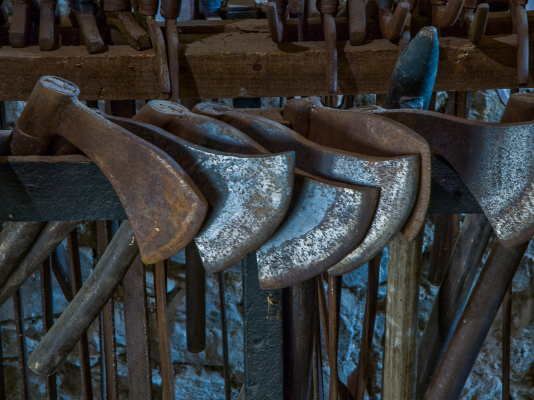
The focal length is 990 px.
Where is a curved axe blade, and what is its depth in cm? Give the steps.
Location: (299, 212)
Opposite edges: (153, 100), (343, 254)
Span in the image = √((343 - 153)² + (254 - 100)²) = 245 px
Actual span ≈ 22.0 cm
Distance = focal length · actual span / span in the image = 990 · 22.0 / 245 = 88.9 cm
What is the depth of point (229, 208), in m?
0.861
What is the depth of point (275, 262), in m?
0.896
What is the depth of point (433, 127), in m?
0.899
